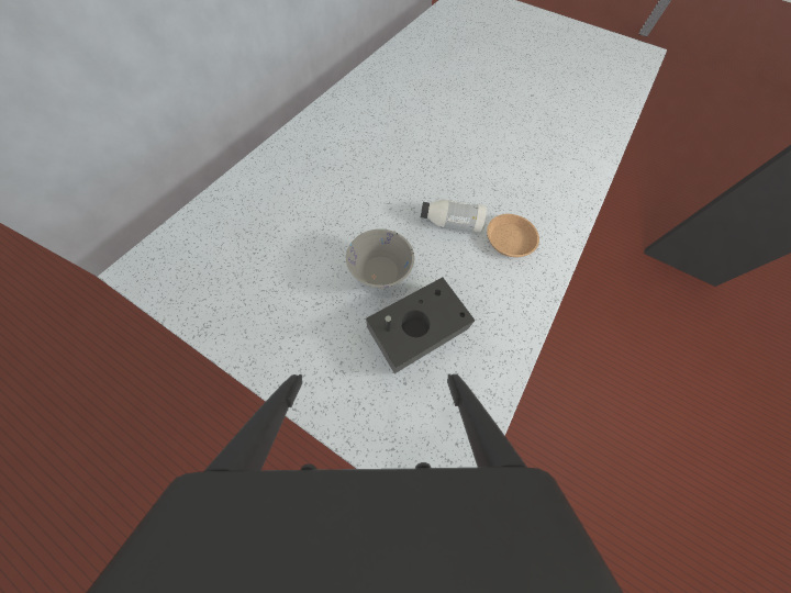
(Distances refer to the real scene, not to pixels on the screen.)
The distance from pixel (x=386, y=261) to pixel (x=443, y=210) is 14 centimetres.
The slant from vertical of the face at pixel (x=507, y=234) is 90 deg.
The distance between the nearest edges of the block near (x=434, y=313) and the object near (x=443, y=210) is 12 centimetres.
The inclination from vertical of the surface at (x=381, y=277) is 90 deg.
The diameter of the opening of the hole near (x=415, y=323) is 4 centimetres.
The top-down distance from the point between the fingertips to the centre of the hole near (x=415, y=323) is 14 centimetres.
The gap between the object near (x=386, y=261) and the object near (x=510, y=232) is 16 centimetres.
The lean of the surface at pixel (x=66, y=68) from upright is 0 deg.
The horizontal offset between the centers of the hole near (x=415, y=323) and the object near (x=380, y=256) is 12 centimetres.
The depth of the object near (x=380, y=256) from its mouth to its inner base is 5 centimetres.
